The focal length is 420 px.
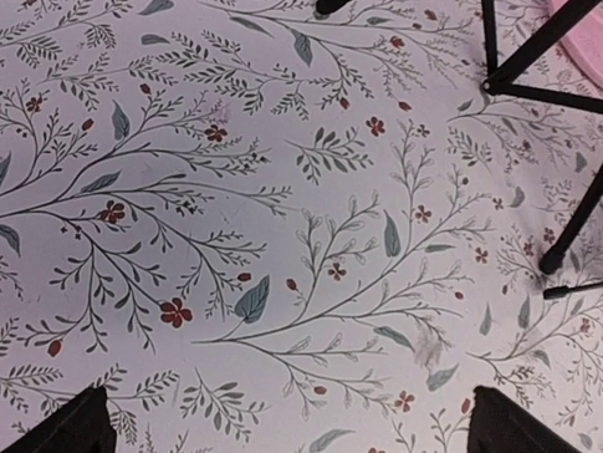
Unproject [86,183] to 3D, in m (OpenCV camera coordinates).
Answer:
(-0.141, -0.027, 0.253)

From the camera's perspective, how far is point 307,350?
0.867 feet

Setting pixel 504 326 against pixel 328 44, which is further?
pixel 328 44

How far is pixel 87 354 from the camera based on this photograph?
22.5 cm

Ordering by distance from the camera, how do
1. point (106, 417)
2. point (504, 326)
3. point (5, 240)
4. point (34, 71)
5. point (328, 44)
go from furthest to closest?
1. point (328, 44)
2. point (504, 326)
3. point (34, 71)
4. point (5, 240)
5. point (106, 417)

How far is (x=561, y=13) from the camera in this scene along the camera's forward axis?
0.265m

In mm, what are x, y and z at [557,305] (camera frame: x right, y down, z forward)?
(232, 74, 334)

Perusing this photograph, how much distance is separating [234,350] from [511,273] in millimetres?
234

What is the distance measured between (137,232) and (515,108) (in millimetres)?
375

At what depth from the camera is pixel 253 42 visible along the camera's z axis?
1.056ft

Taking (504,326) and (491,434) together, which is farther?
(504,326)

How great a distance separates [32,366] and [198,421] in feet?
0.350

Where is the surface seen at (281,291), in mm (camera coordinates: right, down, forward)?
(-13, 42, 271)

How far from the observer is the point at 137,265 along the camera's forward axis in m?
0.249

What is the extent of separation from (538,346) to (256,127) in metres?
0.295

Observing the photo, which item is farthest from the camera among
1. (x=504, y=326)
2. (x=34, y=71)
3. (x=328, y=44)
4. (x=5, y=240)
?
(x=328, y=44)

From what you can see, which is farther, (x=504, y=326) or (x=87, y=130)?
(x=504, y=326)

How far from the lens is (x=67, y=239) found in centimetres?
24.0

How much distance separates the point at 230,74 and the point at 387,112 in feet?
0.430

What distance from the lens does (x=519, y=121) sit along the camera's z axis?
0.386 meters

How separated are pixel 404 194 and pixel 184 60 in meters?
0.198

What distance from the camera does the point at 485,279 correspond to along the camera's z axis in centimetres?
31.9

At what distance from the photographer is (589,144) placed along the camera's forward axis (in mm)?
419
